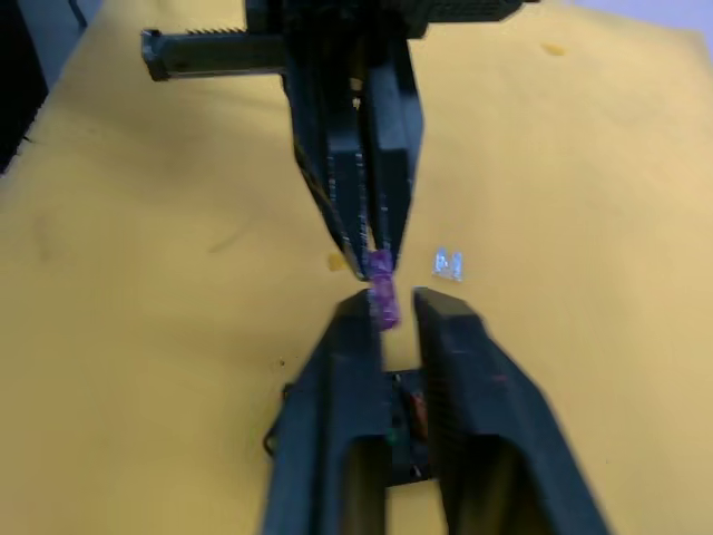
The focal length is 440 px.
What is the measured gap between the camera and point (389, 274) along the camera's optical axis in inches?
4.01

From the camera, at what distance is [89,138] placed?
0.253 m

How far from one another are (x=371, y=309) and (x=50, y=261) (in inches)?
8.26

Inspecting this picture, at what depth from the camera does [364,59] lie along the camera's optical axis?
0.118 m

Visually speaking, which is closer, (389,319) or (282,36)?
(389,319)

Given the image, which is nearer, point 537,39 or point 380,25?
point 380,25

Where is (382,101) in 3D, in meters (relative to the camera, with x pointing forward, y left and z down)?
(0.115, -0.006, -0.044)

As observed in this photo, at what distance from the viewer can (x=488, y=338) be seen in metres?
0.077

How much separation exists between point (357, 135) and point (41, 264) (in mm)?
198

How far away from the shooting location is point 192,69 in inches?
5.73

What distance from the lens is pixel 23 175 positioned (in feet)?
0.776

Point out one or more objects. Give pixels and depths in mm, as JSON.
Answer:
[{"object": "small pale fuse", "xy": [448, 262], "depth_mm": 261}, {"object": "purple fuse", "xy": [383, 295], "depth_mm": 94}]

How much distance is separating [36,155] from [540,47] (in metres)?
0.383

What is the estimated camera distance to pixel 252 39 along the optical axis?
129 millimetres

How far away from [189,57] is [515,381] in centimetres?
14.0

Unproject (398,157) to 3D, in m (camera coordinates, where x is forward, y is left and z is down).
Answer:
(0.111, -0.010, -0.028)

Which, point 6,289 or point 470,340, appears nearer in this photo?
point 470,340

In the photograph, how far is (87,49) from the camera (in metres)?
0.279
